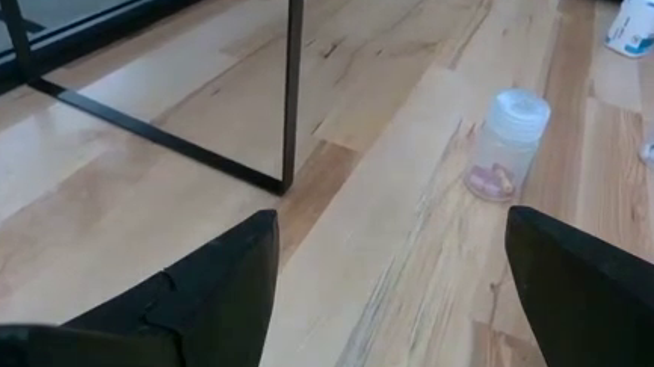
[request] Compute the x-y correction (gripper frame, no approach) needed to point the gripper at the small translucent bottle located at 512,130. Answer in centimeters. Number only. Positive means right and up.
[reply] (8.0, -2.8)
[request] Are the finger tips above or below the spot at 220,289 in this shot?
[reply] above
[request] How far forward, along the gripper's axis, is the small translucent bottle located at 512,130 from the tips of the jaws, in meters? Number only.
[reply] 0.158
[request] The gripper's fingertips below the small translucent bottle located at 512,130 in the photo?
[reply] yes
